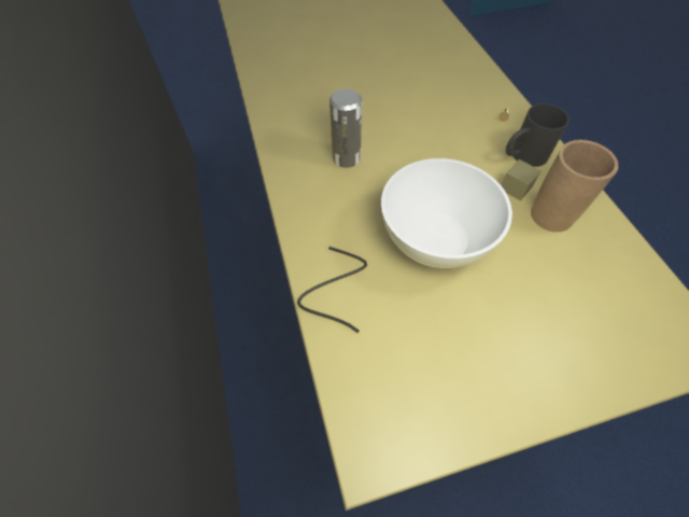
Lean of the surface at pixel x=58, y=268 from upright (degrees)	0
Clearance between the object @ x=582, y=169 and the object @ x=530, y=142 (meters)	0.075
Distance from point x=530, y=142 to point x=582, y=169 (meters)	0.112
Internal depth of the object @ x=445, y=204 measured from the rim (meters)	0.082
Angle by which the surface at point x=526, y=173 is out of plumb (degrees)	90
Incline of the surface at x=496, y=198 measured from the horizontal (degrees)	79
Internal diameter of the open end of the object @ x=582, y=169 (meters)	0.070
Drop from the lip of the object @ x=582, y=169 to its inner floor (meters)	0.124
